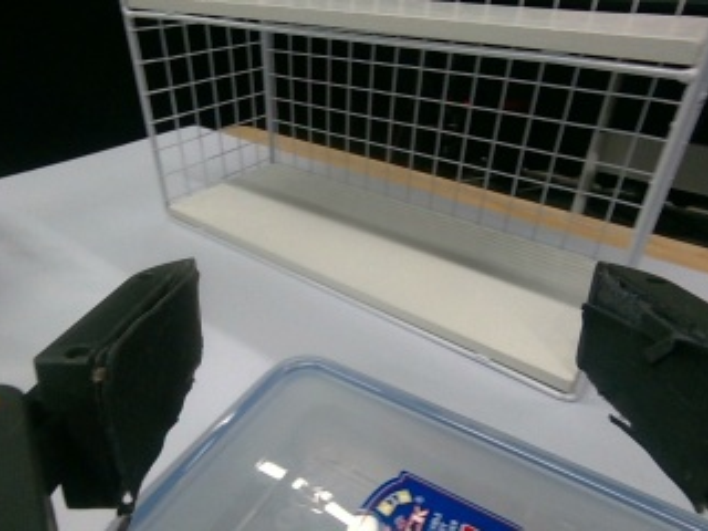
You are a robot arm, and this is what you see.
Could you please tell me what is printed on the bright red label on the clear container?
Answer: The label on the clear container is mainly blue, not bright red.
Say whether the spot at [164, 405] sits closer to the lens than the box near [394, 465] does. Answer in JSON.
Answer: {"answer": true}
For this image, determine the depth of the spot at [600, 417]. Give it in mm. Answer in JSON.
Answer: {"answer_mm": 284}
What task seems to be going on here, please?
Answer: Apparently handling a plastic container near a shelf rack.
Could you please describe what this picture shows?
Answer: A gripper's two dark jaws are held over a clear plastic container with a blue label, in front of a white wire-mesh rack with pale shelves on a white surface.
